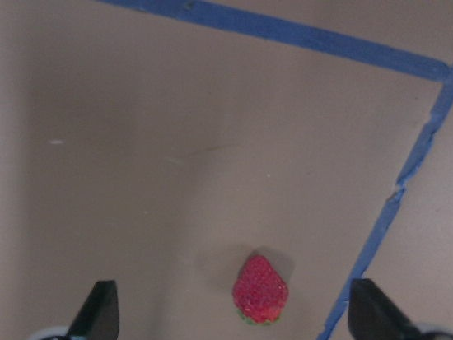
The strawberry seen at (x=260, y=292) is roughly 3.0cm across.
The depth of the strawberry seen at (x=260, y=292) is 21.2cm.
